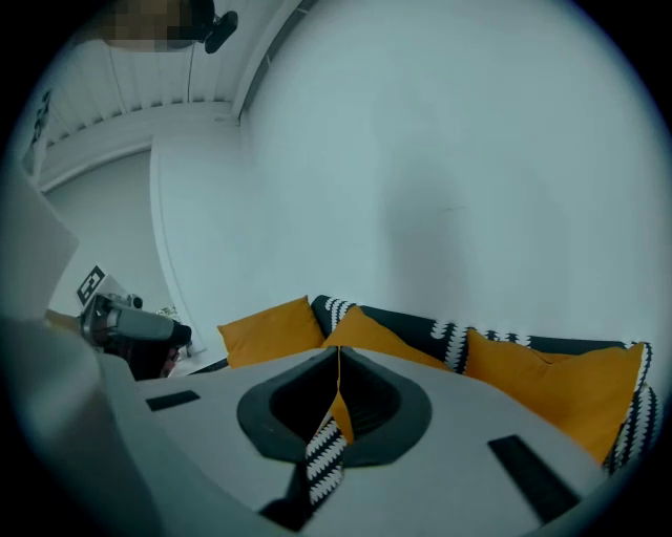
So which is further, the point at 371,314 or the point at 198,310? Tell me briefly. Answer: The point at 198,310.
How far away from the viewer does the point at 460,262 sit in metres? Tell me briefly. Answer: Its depth is about 0.403 metres.
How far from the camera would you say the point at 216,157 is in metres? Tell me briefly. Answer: Maybe 1.198 metres.
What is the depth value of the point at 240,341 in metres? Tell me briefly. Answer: It's about 0.683 metres away.
